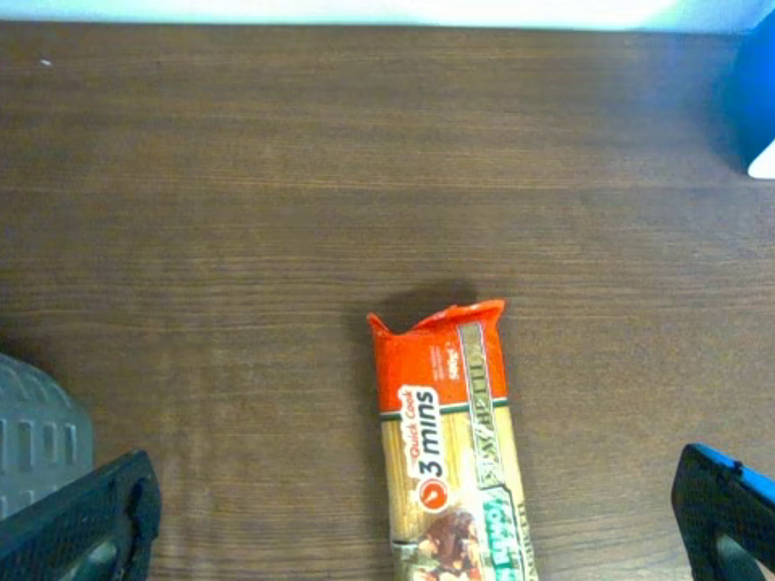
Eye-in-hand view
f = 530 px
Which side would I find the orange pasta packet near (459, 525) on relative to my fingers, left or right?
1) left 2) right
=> 2
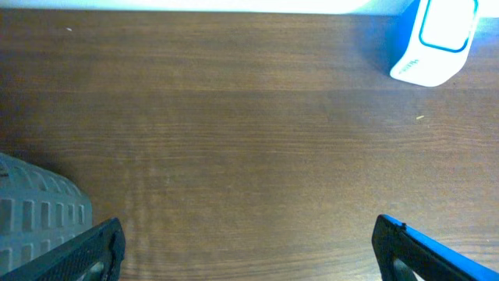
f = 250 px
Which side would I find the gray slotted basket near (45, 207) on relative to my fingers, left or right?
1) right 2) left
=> 2
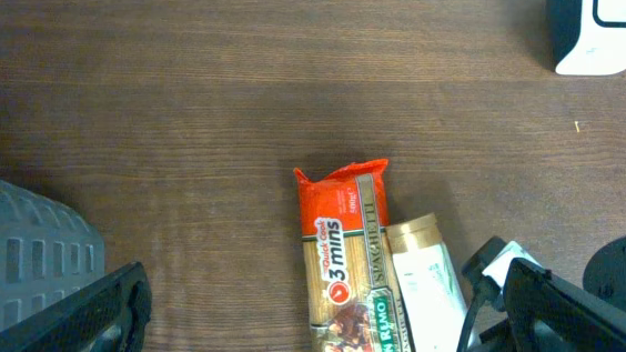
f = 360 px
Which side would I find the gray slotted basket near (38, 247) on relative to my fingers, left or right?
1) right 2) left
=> 2
